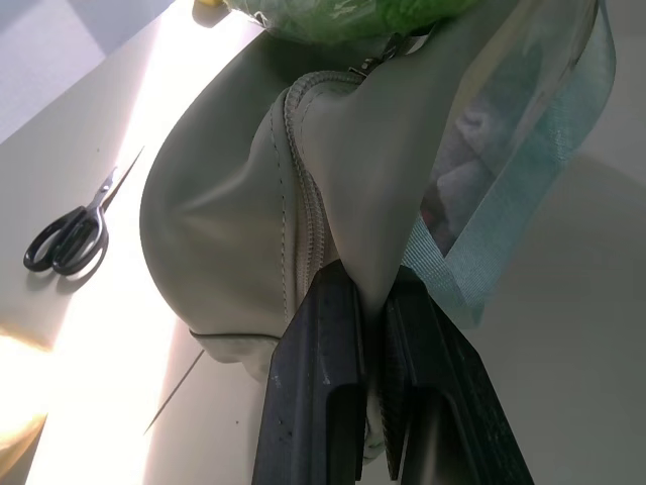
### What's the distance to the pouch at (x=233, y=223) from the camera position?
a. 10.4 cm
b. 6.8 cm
a

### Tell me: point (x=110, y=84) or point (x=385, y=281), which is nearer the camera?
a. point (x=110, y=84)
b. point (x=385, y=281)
b

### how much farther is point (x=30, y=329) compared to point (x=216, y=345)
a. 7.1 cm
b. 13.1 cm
b

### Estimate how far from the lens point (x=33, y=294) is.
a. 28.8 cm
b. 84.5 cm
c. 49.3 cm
a

